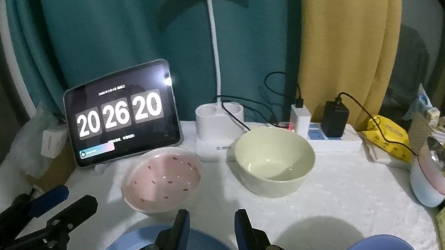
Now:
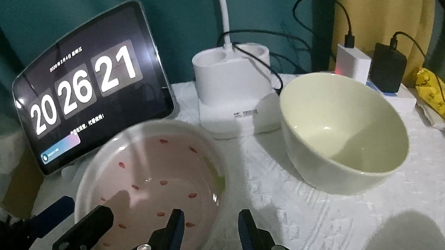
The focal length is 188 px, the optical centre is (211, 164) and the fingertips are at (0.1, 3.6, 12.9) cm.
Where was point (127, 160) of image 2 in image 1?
[152, 165]
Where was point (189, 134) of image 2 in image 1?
[188, 156]
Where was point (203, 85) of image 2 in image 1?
[200, 127]
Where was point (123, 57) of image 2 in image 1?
[152, 99]
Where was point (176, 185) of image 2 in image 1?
[177, 183]
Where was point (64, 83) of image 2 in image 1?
[109, 107]
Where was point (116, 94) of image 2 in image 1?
[145, 123]
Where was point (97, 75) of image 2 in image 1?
[133, 107]
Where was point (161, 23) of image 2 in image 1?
[178, 77]
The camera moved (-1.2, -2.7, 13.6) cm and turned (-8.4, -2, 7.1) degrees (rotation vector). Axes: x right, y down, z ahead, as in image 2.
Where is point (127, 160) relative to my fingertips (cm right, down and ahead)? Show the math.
In image 1: (152, 165)
Lens distortion: small
Corrected for the turn = (152, 165) rotated by (8.4, 2, -7.1) degrees = (158, 144)
Shift in x = 158 - 127 = 31 px
Pixels from centre = 158 - 211 = -53 px
Depth = (focal length * move right - pixels from centre * move ahead) / shift = (188 * (-1.2) - (-53) * 13.6) / 31 = (-225.6 - (-720.8)) / 31 = 495.2 / 31 = 16.0 cm
Right of the camera ≈ -7.8 cm
Down from the camera ≈ -0.4 cm
Offset = (right, down, depth) - fingertips = (-7.8, -0.4, 16.0) - (0.1, 3.6, 12.9) = (-7.9, -4.0, 3.1) cm
Between the fingers? no
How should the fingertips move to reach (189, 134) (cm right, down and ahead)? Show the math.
In image 1: (188, 156)
Lens distortion: small
Corrected for the turn = (188, 156) rotated by (8.4, 2, -7.1) degrees = (192, 131)
Shift in x = 192 - 189 = 3 px, too small to triangulate
Depth ≈ 14.6 cm
Right of the camera = (x - centre x) * depth / focal length = (189 - 211) * 14.6 / 188 = -1.7 cm
Down from the camera = (y - centre y) * depth / focal length = (134 - 164) * 14.6 / 188 = -2.3 cm
Offset = (right, down, depth) - fingertips = (-1.7, -2.3, 14.6) - (0.1, 3.6, 12.9) = (-1.8, -5.9, 1.7) cm
Between the fingers? no
